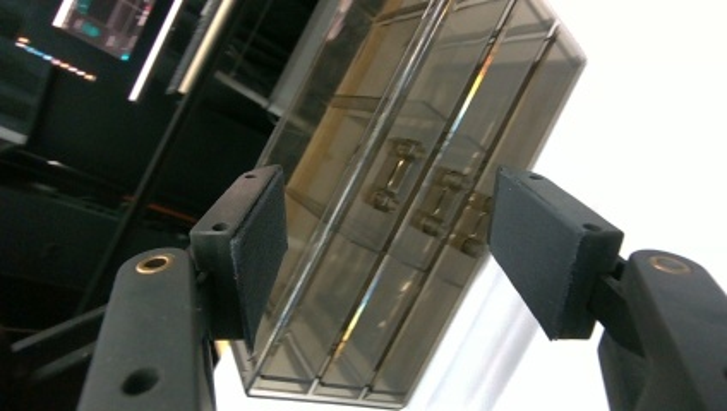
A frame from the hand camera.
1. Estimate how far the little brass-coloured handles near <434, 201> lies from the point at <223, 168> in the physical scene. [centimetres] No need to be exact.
174 centimetres
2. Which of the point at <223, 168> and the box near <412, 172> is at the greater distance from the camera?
the point at <223, 168>
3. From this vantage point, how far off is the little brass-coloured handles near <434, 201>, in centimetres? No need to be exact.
19 centimetres
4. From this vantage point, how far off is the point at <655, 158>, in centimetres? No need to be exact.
17 centimetres
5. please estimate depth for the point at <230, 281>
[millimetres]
74 millimetres
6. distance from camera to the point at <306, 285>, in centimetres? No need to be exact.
17 centimetres
